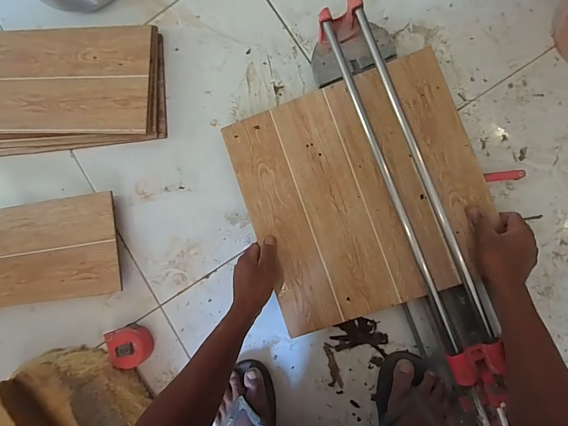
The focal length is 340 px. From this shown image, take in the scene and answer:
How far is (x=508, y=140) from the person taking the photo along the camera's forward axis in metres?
0.578

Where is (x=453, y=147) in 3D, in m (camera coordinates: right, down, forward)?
(0.285, -0.109, 0.562)

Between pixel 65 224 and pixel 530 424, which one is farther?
pixel 65 224

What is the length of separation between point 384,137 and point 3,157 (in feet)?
2.617

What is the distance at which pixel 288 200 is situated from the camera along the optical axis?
60.3 centimetres

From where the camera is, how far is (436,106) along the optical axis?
0.571 m

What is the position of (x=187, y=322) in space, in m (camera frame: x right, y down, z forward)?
(-0.184, 0.211, 0.663)

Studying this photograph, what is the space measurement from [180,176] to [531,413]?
659 mm

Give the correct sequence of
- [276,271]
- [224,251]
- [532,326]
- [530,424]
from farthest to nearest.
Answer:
1. [224,251]
2. [276,271]
3. [532,326]
4. [530,424]

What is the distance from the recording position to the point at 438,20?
0.614 m

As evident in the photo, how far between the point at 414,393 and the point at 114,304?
0.584 m

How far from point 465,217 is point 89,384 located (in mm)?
708

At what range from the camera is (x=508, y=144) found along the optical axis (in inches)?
22.76

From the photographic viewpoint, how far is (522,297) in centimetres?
46.4

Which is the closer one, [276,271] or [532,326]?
[532,326]

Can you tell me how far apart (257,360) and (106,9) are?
0.783 m

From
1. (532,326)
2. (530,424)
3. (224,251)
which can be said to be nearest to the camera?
(530,424)

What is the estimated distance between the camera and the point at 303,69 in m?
0.655

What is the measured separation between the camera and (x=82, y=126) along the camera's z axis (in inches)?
26.62

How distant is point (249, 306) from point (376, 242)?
0.778 ft

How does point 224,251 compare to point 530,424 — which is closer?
point 530,424

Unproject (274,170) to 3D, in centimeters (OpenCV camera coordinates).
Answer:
(-1.5, -7.6, 61.4)

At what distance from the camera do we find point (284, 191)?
0.607m
